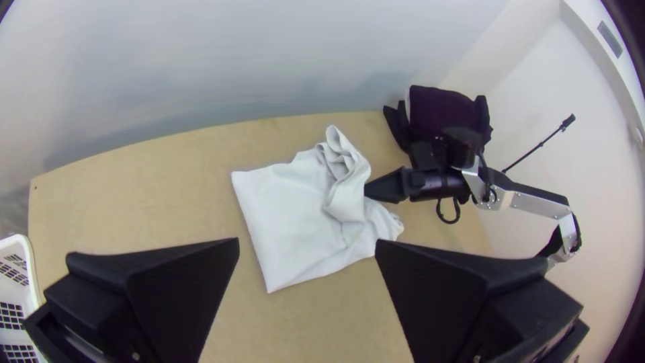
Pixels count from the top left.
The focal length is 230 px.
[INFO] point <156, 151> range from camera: 372mm
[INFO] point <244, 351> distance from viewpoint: 277mm
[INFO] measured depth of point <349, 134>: 585mm
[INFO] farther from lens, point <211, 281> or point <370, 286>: Point <370, 286>
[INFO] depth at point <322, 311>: 351mm
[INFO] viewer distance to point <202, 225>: 349mm
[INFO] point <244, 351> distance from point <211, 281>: 297mm
